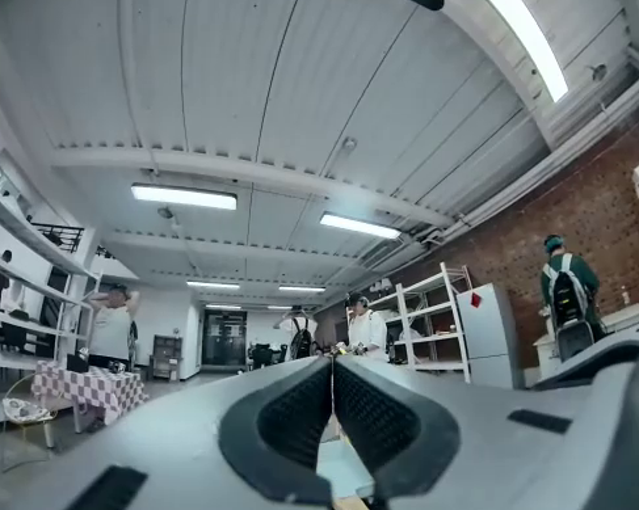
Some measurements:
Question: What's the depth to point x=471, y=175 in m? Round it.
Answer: 2.1 meters

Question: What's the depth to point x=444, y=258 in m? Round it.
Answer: 3.1 meters

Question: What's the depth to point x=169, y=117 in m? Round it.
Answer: 1.3 meters

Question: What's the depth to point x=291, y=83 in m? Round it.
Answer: 1.3 meters

